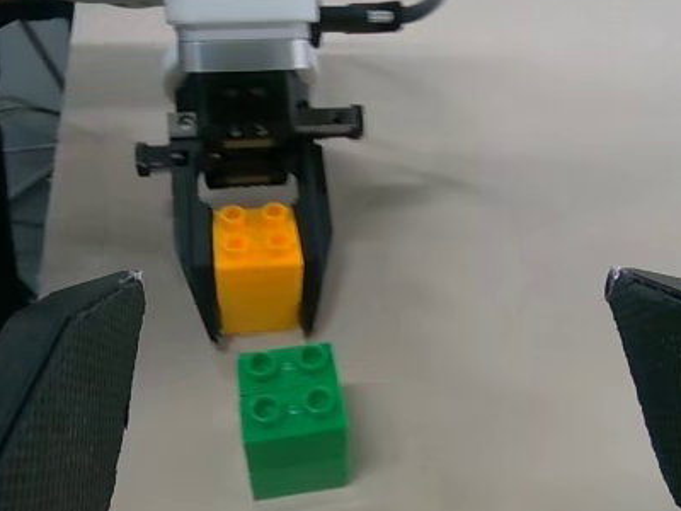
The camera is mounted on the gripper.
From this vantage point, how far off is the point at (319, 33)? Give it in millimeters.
Approximately 270 mm.
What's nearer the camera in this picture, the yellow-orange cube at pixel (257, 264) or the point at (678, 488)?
The point at (678, 488) is nearer the lens.
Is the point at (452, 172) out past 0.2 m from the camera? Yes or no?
yes
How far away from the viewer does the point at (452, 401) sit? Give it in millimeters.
Around 235 mm.
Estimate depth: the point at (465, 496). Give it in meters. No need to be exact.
Estimated at 0.21 m.
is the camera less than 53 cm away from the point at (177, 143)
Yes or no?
yes
